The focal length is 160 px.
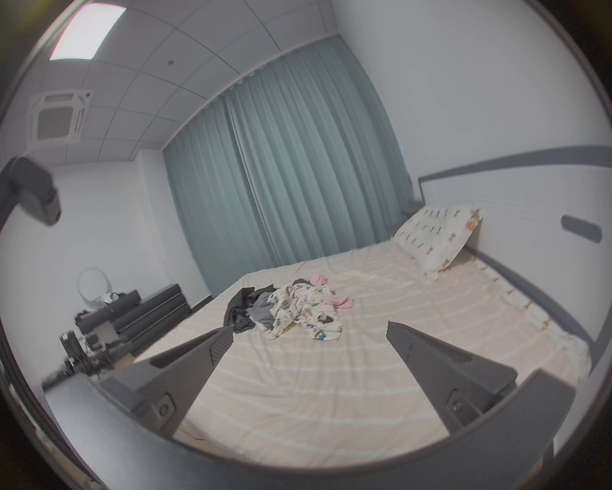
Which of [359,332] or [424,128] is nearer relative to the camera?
[359,332]

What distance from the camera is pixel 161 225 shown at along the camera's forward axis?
6.908ft

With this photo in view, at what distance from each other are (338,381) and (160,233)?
9.757 ft

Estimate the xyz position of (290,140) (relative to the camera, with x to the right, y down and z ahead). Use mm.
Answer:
(-165, -1154, 1625)

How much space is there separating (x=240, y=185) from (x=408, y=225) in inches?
74.29

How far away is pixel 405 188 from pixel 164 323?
3.504 metres

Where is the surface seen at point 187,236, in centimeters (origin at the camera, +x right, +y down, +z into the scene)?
(-200.6, -15.7, 244.9)

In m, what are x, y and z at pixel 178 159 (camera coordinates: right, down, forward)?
(-2.112, -1.423, 2.114)

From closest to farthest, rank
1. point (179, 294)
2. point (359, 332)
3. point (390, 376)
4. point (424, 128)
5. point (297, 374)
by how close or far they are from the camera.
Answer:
1. point (390, 376)
2. point (297, 374)
3. point (359, 332)
4. point (424, 128)
5. point (179, 294)

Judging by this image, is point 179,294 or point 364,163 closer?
point 364,163

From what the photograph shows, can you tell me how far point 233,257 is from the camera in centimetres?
226.6

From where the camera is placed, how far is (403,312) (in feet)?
1.728

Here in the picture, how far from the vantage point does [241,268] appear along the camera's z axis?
2279 mm

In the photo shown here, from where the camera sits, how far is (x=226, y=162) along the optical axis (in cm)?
189.6

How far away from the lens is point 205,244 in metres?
2.372

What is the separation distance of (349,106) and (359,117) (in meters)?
0.169

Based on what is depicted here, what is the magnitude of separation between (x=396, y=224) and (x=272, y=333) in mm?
1604

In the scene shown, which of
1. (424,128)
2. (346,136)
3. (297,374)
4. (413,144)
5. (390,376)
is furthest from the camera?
(346,136)

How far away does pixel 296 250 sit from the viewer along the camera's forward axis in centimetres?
196.3

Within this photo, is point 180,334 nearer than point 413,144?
Yes

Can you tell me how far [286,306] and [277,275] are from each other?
27.64 inches

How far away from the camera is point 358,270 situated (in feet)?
3.204

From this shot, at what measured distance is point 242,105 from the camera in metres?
1.634
